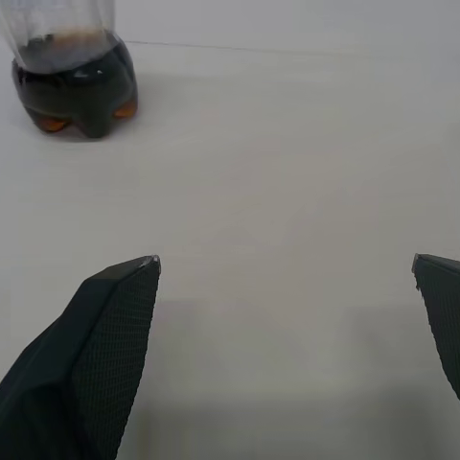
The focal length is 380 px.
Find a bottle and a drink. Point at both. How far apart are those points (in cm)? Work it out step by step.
Bottle: pixel (71, 69), depth ≈ 17.7 cm
Drink: pixel (90, 93), depth ≈ 18.5 cm
Difference across the image ≈ 1.1 cm
Depth difference = 18.5 − 17.7 = 0.8 cm
Straight-line distance = √(difference across the image² + depth difference²) = √(1.1² + 0.8²) = 1.4 cm
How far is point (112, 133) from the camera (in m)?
0.21
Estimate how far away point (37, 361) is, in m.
0.06
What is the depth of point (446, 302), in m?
0.09
